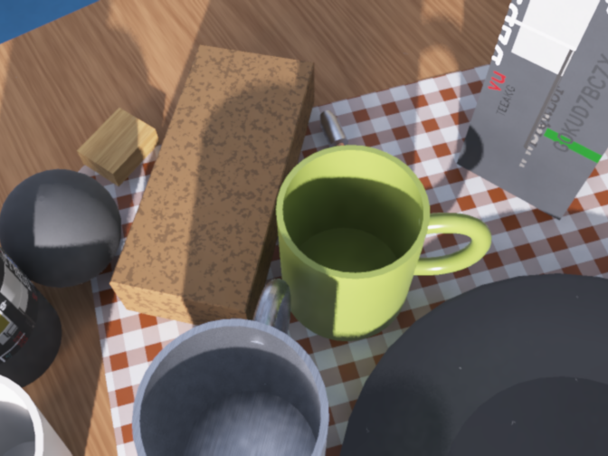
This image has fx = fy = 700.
[request] Camera distance of the surface at <240, 67>? A rough figure will do.
[reply] about 44 cm
[request] For the mug located at <357, 233> and the ball located at <60, 227>, whose distance to the camera is larger?
[reply] the mug
[request] How far is the box located at <216, 189> from where the picture was taken? A rough figure will do.
[reply] about 40 cm
[request] At what distance from the camera does the surface at <497, 427> appear? A rough figure will do.
[reply] about 37 cm
[request] Range to the block located at <118, 147>? A rough figure will do.
[reply] about 44 cm
[request] The surface at <488, 304> — depth? A rough figure will do.
[reply] about 39 cm
[request] i need the depth for the surface at <281, 52>
A rough figure will do.
[reply] about 49 cm
